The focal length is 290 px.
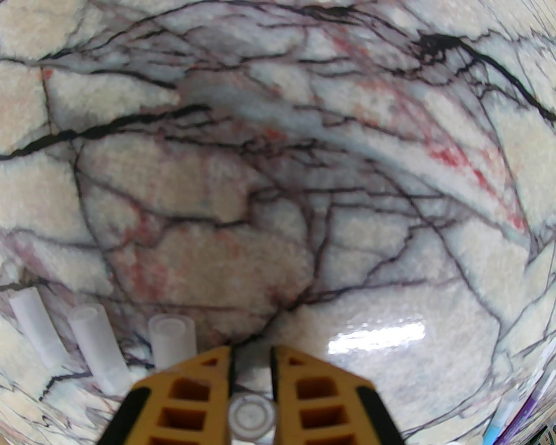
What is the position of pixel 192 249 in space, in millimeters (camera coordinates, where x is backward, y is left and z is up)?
(-87, 18, -11)

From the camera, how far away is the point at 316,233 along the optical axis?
8.4 centimetres

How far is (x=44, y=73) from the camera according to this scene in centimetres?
7.8

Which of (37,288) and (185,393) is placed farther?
(37,288)

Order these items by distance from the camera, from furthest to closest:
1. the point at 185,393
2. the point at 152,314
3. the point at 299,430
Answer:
the point at 152,314
the point at 185,393
the point at 299,430

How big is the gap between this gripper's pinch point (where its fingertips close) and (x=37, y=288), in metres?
0.089

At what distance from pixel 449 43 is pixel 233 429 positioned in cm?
13.8

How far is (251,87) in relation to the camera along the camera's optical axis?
0.252 feet

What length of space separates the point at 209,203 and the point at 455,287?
94 millimetres

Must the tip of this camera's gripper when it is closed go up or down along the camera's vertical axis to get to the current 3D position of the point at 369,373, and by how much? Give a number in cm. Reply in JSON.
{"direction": "down", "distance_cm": 1.7}

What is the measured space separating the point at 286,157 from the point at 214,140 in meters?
0.021

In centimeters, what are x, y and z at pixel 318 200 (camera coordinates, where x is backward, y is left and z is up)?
(-8.2, -1.9, 0.4)

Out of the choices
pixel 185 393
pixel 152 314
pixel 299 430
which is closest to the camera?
pixel 299 430

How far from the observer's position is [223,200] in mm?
83

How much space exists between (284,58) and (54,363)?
147mm

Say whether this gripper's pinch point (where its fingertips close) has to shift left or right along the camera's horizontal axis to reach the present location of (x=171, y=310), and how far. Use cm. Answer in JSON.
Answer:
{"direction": "left", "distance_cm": 2.2}

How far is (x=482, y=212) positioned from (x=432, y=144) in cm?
3.4

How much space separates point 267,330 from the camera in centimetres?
9.1

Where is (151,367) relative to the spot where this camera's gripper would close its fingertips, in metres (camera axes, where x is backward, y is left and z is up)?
(-0.005, 0.035, -0.015)

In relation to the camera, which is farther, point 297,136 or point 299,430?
point 297,136

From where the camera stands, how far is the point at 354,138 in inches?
3.07

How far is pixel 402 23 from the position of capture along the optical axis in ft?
0.227

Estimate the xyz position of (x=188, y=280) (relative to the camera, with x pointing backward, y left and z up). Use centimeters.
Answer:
(-8.9, 2.0, -2.1)

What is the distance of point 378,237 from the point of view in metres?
0.083

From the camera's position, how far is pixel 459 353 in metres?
0.090

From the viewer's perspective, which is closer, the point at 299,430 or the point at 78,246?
the point at 299,430

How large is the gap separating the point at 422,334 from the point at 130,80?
5.37 inches
